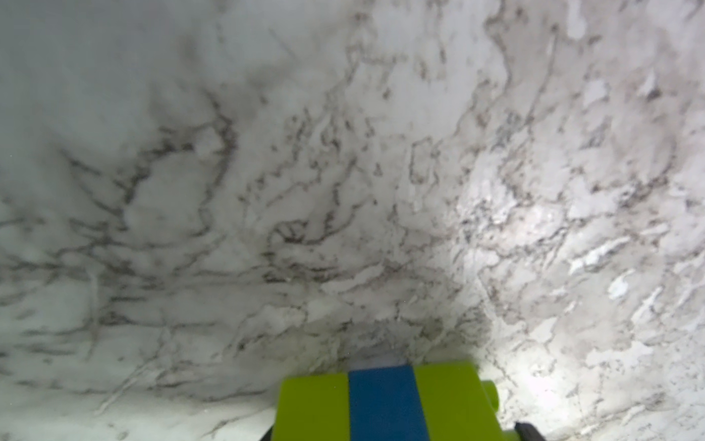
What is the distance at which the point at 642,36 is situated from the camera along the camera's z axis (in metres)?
0.06

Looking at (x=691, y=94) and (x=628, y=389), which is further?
(x=628, y=389)

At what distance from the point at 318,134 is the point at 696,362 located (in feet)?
0.51

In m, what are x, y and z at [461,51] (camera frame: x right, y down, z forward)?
(0.020, -0.029, 0.062)

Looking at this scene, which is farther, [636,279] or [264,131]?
[636,279]

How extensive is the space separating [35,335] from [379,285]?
7.8 centimetres

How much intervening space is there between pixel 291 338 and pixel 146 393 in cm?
4.1

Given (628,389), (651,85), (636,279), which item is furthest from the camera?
(628,389)

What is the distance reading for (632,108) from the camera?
68 mm

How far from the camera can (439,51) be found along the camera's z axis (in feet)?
0.20

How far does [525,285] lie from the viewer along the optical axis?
8.7 cm

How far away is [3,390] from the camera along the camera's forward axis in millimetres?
90

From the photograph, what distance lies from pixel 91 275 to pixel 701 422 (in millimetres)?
227

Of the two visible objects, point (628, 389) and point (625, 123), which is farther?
point (628, 389)

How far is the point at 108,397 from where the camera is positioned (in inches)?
3.69

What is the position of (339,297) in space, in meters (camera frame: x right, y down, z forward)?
(-0.003, 0.018, 0.085)

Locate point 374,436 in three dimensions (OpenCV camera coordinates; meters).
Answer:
(0.005, 0.047, 0.076)

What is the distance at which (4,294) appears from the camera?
0.08m

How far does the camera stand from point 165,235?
7.5 cm

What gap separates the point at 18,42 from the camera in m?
0.06

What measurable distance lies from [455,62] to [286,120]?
0.03m

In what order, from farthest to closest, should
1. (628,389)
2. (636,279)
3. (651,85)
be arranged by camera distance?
1. (628,389)
2. (636,279)
3. (651,85)

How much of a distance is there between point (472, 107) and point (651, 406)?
0.14 metres
